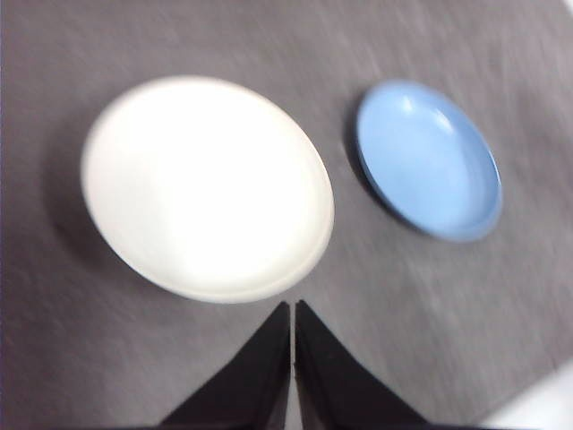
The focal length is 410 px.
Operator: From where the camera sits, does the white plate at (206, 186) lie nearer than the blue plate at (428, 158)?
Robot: Yep
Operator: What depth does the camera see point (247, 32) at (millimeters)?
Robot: 448
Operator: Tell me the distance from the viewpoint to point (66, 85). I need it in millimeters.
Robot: 336
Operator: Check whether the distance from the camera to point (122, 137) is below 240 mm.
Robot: Nope
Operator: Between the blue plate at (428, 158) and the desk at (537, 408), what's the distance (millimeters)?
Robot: 288
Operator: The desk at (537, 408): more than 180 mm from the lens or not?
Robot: Yep
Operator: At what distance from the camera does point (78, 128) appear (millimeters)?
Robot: 327
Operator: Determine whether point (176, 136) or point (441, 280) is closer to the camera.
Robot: point (176, 136)
